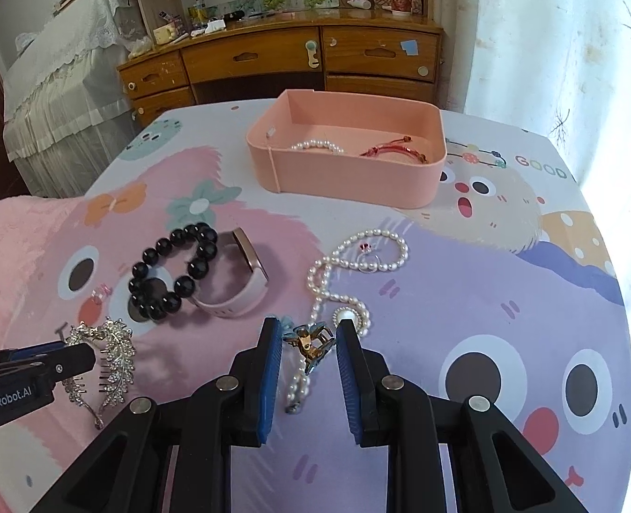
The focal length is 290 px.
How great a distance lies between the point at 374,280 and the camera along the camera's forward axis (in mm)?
199

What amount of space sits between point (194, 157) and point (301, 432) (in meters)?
0.322

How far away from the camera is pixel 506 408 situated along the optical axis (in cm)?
13.4

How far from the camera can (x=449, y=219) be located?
0.227m

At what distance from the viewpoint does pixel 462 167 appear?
0.877 feet

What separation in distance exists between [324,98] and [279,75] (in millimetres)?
674

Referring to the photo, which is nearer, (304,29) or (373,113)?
(373,113)

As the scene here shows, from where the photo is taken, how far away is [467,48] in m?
0.406

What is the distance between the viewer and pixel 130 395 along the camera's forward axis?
158mm

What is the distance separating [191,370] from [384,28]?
87.1 centimetres

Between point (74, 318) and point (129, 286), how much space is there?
85 millimetres

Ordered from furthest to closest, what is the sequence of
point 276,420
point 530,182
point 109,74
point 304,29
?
point 109,74 > point 304,29 > point 530,182 > point 276,420

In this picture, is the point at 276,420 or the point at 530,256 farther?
the point at 530,256

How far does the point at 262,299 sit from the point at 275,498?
0.440 ft

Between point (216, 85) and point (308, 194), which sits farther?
point (216, 85)

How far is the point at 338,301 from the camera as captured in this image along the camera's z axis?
193 millimetres

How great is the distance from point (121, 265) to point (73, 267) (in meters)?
0.084

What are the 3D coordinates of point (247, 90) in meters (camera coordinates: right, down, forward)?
(-0.247, -0.612, 0.910)

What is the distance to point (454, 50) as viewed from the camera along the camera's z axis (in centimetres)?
51.2

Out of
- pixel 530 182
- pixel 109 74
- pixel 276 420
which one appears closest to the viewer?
pixel 276 420

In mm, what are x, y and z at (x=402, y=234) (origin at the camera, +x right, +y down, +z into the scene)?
(69, -18, 222)

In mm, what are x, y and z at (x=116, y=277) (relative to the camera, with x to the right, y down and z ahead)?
(-186, 19, 222)

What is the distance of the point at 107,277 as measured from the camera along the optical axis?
0.734 feet
